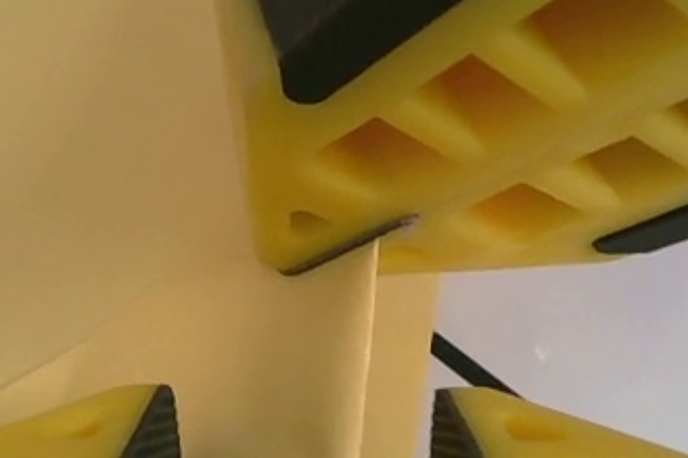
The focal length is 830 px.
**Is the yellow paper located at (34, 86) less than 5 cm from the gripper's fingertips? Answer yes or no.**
no

